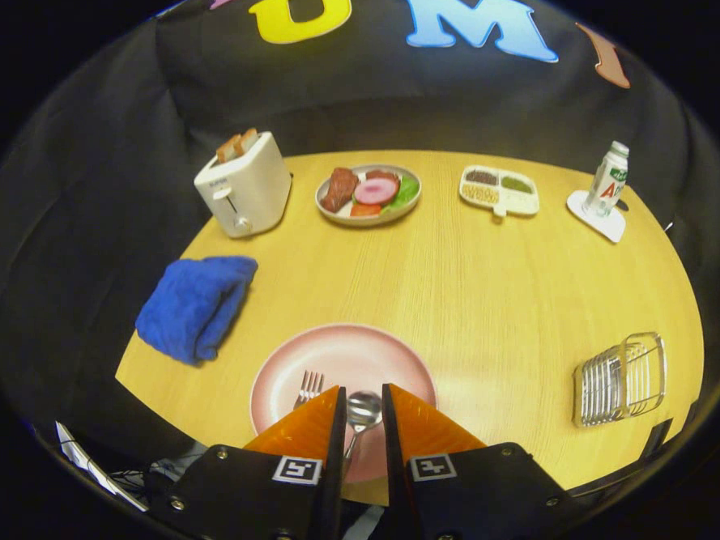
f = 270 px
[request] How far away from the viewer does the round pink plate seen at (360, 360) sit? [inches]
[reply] Around 11.2 in.
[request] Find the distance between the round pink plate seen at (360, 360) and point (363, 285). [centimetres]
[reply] Around 12.7 cm.
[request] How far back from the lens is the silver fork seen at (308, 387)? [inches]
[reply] Around 10.6 in.
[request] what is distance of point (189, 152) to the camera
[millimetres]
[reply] Around 816 mm.
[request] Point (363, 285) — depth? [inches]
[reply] Around 14.6 in.
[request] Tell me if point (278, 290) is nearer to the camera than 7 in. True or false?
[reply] False.
